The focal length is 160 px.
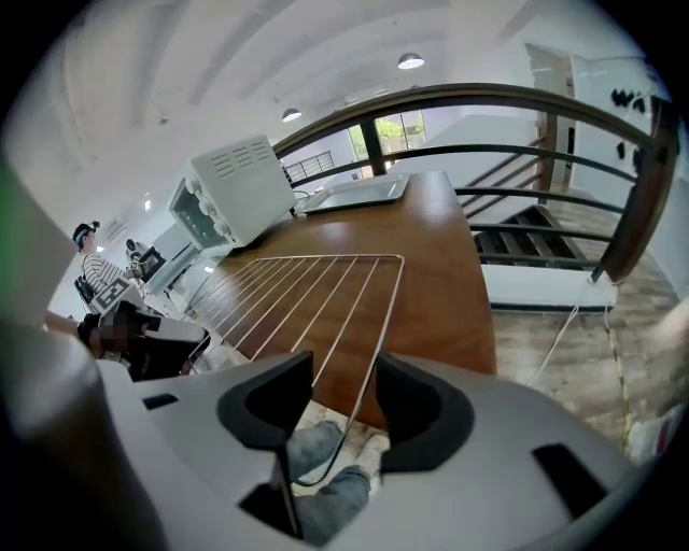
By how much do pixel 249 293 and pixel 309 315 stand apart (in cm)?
14.4

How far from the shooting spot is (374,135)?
522 mm

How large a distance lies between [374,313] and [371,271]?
0.197ft

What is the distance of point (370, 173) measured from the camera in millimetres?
650

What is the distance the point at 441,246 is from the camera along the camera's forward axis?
0.18m

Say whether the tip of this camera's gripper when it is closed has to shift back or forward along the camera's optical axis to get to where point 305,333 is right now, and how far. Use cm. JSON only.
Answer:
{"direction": "forward", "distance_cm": 5.6}

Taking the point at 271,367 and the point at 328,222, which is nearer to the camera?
the point at 271,367

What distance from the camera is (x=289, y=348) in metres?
0.15

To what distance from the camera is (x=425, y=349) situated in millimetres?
112

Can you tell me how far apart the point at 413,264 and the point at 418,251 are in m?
0.03

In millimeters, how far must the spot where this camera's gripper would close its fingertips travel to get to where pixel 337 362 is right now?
35

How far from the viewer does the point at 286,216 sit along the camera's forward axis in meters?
0.52

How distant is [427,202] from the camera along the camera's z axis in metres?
0.28

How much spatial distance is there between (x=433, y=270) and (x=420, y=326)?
69 mm

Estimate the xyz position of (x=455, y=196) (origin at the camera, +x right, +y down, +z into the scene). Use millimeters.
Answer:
(222, -148, 268)

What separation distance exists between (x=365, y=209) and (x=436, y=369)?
332mm

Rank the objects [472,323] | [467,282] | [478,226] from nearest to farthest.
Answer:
[472,323] < [467,282] < [478,226]

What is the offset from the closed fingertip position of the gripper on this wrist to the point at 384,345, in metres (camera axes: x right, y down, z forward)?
(0.041, 0.010, 0.020)

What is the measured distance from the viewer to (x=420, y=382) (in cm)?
6.4

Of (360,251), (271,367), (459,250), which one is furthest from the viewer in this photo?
(360,251)

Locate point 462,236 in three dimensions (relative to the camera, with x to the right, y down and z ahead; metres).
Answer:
(0.157, -0.046, 0.185)

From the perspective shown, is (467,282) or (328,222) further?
(328,222)

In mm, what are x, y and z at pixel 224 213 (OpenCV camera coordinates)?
(-275, -132, 312)

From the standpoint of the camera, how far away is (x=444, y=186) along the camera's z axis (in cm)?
31.7

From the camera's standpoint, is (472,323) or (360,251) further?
(360,251)

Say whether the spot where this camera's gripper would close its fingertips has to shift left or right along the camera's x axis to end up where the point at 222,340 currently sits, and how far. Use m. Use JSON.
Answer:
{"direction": "left", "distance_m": 0.166}

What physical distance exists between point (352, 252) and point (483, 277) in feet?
0.56
